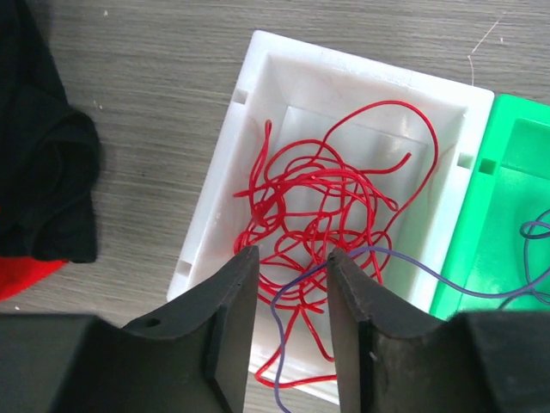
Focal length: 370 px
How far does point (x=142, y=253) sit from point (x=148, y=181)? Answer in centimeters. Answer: Estimated: 5.1 cm.
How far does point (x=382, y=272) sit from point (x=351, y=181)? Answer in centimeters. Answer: Estimated: 5.9 cm.
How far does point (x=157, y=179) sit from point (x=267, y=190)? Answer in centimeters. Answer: Estimated: 8.9 cm.
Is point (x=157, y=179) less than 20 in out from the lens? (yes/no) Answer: yes
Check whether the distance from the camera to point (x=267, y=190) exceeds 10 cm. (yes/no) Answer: yes
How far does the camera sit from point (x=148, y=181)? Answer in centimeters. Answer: Roughly 27.4 cm.
